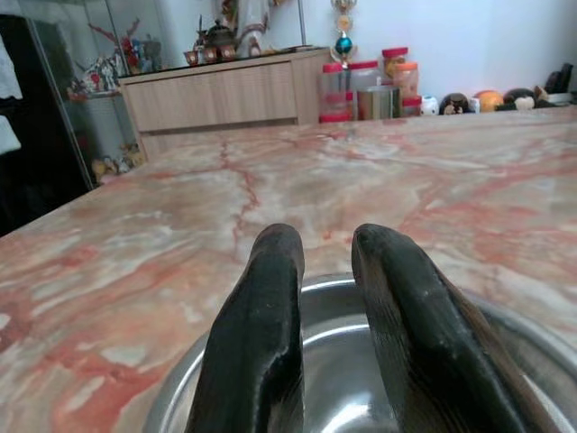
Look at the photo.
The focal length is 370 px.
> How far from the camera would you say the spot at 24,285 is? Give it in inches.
about 13.8 inches
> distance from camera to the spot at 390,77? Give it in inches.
about 52.9 inches
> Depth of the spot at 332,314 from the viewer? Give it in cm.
about 19.6 centimetres
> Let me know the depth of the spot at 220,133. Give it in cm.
about 91.1 centimetres
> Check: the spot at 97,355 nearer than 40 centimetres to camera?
yes
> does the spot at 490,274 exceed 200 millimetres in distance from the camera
yes
